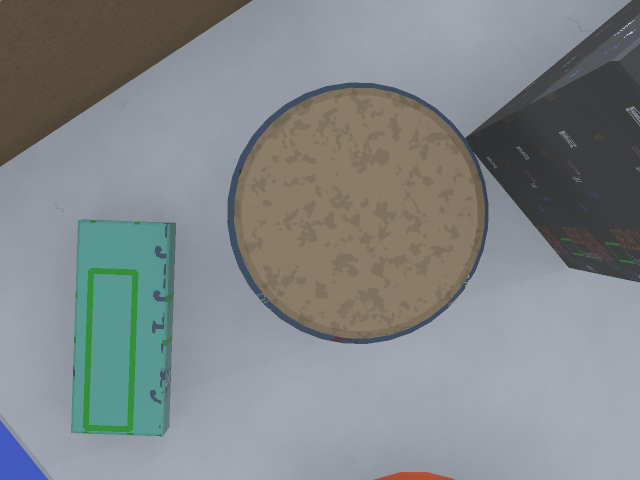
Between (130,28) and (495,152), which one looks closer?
(130,28)

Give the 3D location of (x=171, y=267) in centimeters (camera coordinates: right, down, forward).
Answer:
(-4.9, 0.9, 55.3)

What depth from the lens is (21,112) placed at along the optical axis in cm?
49.0

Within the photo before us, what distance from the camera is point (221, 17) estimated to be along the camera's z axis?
55.8 cm

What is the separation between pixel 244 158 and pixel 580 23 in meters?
0.178

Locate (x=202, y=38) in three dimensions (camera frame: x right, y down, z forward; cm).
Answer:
(-4.0, -6.8, 56.5)

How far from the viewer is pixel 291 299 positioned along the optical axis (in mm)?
416

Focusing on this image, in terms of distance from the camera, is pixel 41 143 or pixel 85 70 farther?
pixel 41 143

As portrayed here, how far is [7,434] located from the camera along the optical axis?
48.49 inches

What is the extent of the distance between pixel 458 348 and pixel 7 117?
176 mm

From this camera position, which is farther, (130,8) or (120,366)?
(120,366)

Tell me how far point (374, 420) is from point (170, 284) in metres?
0.084

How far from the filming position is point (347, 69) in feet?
1.855

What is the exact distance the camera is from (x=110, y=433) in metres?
0.543

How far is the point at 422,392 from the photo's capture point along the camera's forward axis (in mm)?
567

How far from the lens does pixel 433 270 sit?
0.416m

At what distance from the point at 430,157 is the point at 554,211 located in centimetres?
8.5

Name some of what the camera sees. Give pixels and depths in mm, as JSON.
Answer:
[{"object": "jar", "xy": [357, 213], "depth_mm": 415}]
